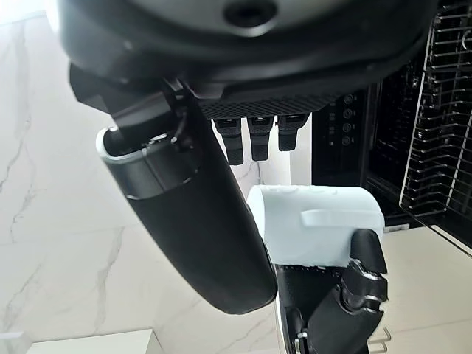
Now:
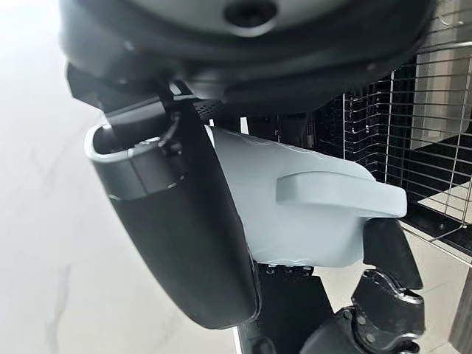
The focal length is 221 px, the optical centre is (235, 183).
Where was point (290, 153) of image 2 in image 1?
moved
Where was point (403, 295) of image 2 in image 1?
moved
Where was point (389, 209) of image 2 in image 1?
moved
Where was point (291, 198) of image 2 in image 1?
moved
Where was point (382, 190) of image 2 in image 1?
moved
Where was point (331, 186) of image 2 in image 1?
moved
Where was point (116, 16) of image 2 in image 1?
on the gripper
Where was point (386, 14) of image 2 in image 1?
on the gripper
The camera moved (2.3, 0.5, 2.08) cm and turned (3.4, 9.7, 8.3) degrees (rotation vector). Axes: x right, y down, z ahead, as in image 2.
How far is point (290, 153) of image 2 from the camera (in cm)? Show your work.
Same point in image 1: it moved, so can't triangulate
Depth ~ 11.1 cm
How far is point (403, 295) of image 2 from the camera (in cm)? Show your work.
Same point in image 1: it moved, so can't triangulate
Depth ~ 10.6 cm
